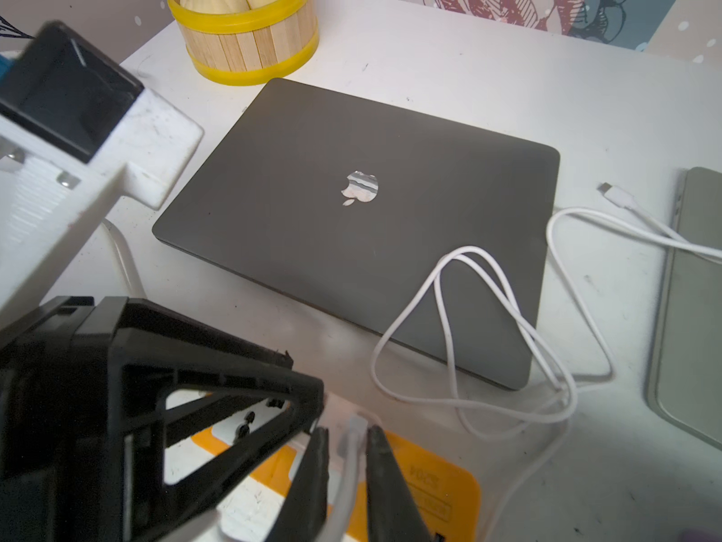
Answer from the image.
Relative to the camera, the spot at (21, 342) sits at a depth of 74 mm.
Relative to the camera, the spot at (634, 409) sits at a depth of 205 mm.
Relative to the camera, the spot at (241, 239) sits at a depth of 242 mm.
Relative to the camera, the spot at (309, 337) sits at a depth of 219 mm.
